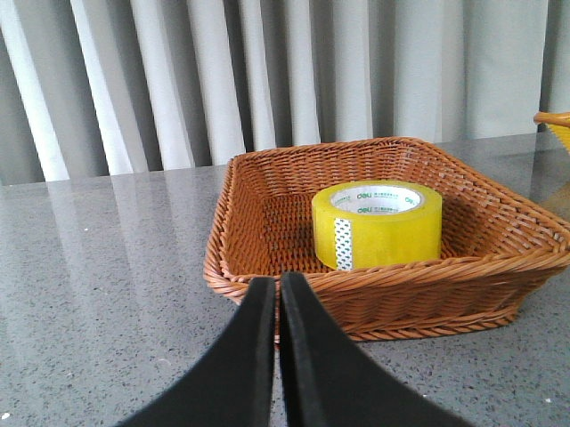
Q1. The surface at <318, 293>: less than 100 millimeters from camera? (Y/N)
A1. N.

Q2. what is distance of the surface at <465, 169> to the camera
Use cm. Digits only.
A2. 42.0

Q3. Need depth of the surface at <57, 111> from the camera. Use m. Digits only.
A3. 0.714

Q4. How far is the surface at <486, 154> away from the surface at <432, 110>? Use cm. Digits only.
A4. 11.9

